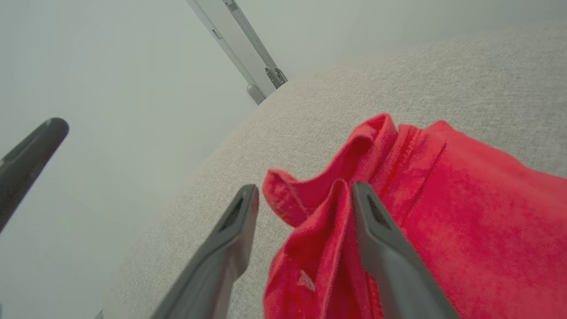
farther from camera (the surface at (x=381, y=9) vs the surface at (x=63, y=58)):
the surface at (x=63, y=58)
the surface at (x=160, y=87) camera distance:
38 inches
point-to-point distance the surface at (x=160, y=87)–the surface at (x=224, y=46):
11 inches
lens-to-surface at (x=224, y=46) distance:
41 inches
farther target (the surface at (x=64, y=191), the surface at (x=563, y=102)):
the surface at (x=64, y=191)
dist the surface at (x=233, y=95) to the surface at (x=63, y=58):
20 inches
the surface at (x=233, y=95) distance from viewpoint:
43 inches
